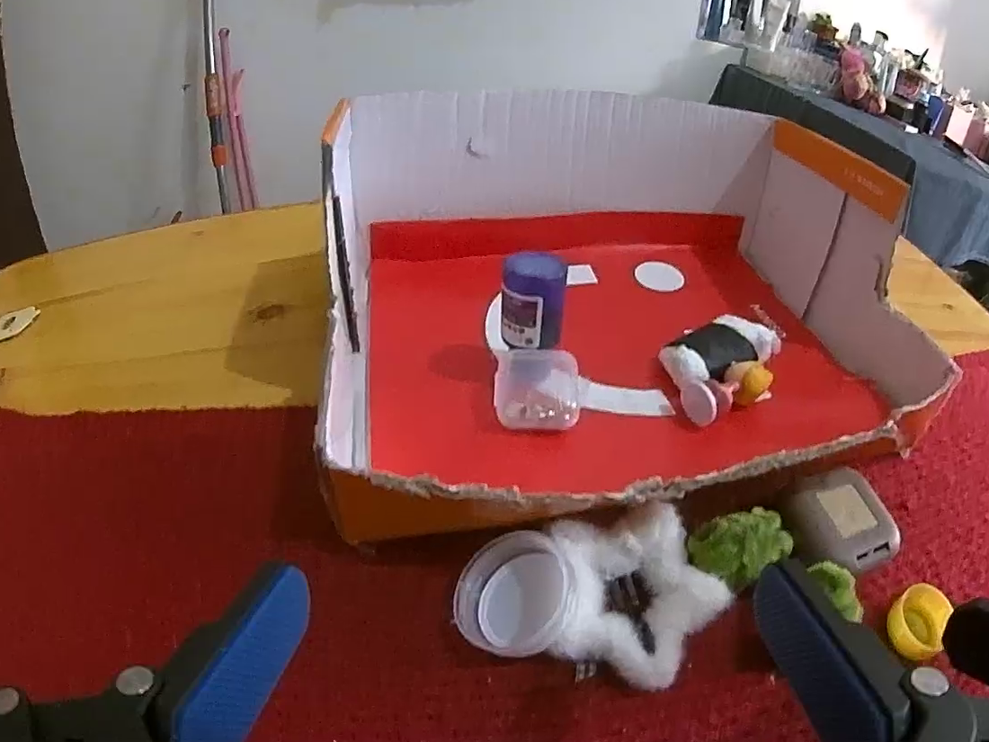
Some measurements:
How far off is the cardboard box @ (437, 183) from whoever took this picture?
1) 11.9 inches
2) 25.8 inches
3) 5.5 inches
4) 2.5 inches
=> 1
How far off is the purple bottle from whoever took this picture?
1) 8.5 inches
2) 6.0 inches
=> 1
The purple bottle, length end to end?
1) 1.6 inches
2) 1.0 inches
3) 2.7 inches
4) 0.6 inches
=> 1
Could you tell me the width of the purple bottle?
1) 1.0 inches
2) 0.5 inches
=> 1
